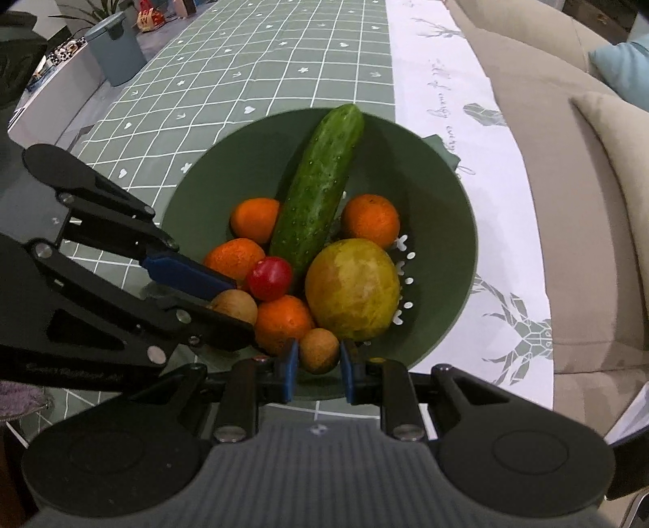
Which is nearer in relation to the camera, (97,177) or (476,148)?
(97,177)

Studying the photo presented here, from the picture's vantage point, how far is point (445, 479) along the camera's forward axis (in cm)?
3.9

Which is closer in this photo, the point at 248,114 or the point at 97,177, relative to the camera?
the point at 97,177

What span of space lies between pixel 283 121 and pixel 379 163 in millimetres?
80

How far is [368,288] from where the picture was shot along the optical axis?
17.2cm

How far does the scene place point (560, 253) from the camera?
23.9cm

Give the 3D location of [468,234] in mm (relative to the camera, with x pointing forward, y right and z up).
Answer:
(164, 87, 23)

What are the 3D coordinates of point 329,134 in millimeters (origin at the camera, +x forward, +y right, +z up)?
(186, 6, 92)

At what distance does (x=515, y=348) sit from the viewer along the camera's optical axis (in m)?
0.209

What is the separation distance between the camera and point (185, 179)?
0.608 feet

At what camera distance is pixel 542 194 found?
0.263m

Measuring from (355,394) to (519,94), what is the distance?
0.485 meters

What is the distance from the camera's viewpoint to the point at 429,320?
0.167 meters

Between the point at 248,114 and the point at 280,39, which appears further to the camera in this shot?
the point at 280,39

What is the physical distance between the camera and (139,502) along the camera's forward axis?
0.103ft

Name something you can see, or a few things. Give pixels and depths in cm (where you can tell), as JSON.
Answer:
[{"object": "grey bin", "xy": [116, 49]}, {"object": "red cherry tomato", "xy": [270, 278], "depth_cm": 18.6}, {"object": "green colander bowl", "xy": [438, 211], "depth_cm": 19.4}, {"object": "yellow-green round fruit", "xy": [352, 288], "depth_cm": 17.2}, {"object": "small brown round fruit", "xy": [235, 305], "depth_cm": 15.5}, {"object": "cucumber", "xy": [321, 183], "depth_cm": 19.3}]

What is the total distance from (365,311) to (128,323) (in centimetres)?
12.4

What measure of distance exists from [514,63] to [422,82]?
253 millimetres
